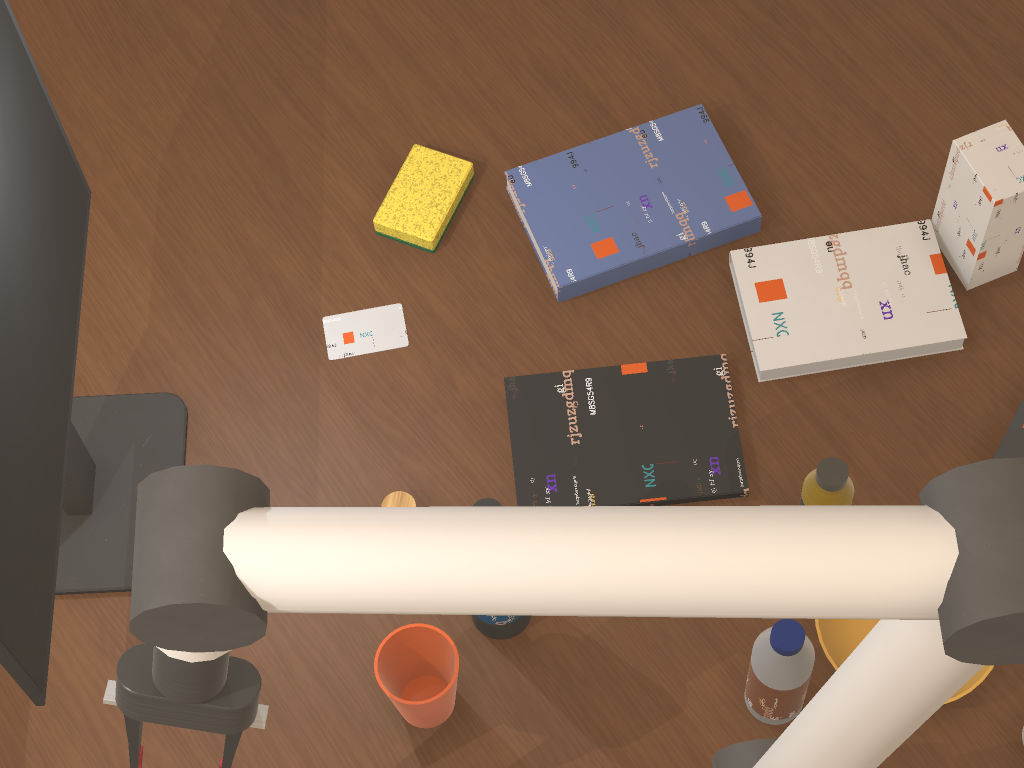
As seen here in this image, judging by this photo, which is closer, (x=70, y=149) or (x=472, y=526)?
(x=472, y=526)

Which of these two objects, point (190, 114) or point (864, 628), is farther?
point (190, 114)

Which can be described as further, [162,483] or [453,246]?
[453,246]

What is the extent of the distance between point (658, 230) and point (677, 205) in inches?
1.49

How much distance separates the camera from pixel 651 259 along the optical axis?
6.569 feet

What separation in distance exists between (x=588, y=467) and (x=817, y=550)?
0.77m

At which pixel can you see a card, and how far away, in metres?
[365,331], 2.001 metres

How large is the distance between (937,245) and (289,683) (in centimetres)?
81.2

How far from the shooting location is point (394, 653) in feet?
5.75

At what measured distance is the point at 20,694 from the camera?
5.999 feet

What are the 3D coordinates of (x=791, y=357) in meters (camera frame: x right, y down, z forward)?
(0.287, -0.027, 1.935)

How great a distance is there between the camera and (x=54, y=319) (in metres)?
1.76

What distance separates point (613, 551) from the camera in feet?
3.85

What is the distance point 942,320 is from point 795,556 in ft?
2.83

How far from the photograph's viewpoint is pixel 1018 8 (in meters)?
2.16

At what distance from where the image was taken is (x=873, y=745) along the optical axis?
1.35 metres

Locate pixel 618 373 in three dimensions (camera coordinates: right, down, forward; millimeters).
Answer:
(110, -11, 1950)

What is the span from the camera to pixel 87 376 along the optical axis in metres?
1.99
